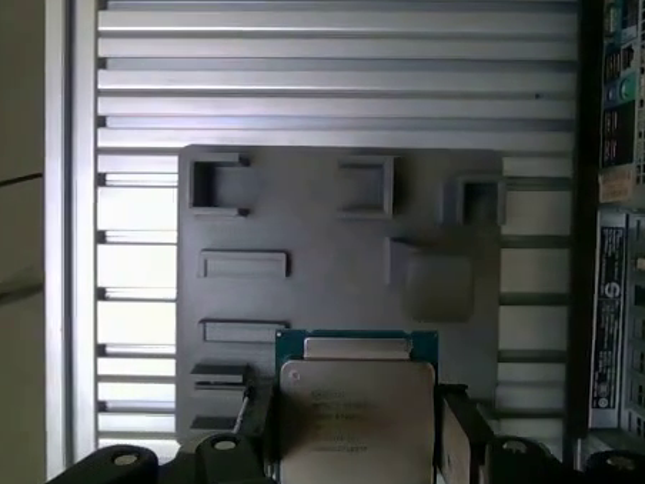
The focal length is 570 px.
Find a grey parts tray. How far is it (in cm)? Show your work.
Pixel: (300, 236)
Endpoints: (179, 291), (498, 291)
Apparent size = 498 - 179 = 319 px
Actual size ≈ 21.6 cm
Distance from the camera = focal length × actual size / apparent size = 570 × 21.6 / 319 = 38.6 cm
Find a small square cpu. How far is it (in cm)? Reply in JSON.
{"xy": [357, 390], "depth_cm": 15.6}
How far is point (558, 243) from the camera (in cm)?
38.2
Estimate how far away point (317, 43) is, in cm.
38.2
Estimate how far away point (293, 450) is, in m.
0.16
